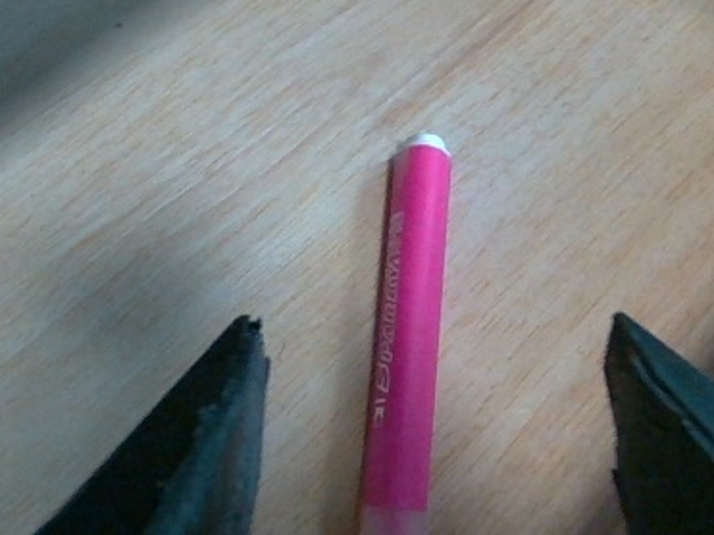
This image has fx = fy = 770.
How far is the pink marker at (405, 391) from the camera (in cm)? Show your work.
Actual span ≈ 1.6 cm
Edges: (370, 389), (436, 393)
Span in the image = √((436 − 370)² + (393 − 389)²) = 66 px
Distance from the camera = focal length × actual span ÷ span in the image = 770 × 1.6 ÷ 66 = 18.7 cm
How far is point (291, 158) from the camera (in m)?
0.230
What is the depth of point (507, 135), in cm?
23.2
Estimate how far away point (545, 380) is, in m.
0.203
